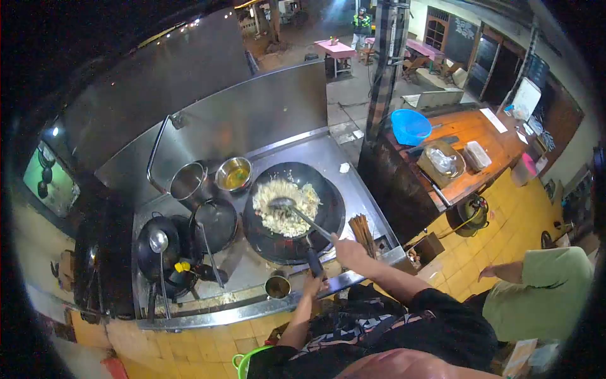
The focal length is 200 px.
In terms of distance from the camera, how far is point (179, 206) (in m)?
0.869

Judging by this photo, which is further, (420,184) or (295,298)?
(420,184)

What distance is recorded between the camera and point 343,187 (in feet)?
3.187

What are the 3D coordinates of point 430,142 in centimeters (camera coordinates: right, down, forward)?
(63.2, -25.2, 85.2)

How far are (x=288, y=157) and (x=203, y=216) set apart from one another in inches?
22.37

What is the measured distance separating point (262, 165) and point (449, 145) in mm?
1058

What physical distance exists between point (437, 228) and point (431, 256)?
0.893ft

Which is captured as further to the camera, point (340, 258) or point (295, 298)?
point (295, 298)

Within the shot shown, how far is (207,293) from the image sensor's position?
2.392ft

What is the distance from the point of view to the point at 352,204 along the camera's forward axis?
90.9cm

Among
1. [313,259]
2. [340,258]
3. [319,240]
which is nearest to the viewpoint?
[340,258]

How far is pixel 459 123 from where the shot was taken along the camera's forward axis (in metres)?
0.961

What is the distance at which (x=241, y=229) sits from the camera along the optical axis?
904mm

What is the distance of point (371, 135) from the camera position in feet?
3.367

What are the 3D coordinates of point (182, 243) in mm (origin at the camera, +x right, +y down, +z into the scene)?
(-644, 268, 811)

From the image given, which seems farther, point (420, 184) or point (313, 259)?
point (420, 184)

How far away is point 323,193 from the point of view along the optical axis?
907 millimetres

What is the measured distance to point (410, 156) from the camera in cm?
85.4

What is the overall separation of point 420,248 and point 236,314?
4.360ft

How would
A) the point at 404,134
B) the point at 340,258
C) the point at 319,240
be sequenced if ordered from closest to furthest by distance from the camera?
the point at 340,258 → the point at 319,240 → the point at 404,134

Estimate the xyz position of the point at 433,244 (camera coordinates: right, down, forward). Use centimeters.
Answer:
(92.3, 40.0, 120.6)

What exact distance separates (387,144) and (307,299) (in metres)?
0.835

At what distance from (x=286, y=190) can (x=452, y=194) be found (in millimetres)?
796
